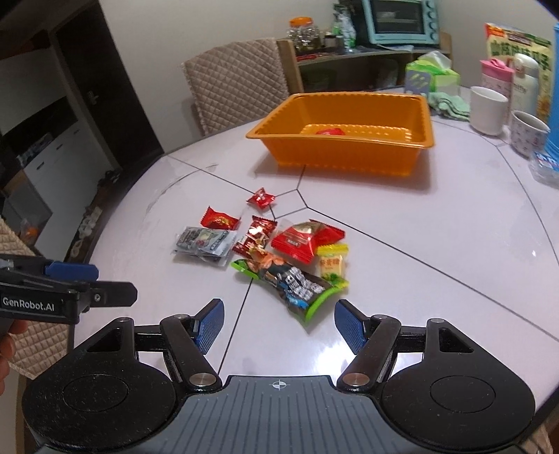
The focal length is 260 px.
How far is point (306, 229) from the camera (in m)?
0.264
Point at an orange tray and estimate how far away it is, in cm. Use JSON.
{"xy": [349, 153], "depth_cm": 34.6}
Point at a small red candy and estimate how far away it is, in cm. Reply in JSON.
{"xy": [261, 199], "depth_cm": 34.8}
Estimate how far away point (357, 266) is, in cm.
26.2
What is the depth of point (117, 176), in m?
2.573
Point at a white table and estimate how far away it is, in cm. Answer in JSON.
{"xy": [436, 223], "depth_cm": 27.2}
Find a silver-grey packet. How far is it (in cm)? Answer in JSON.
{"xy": [204, 244], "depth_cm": 30.2}
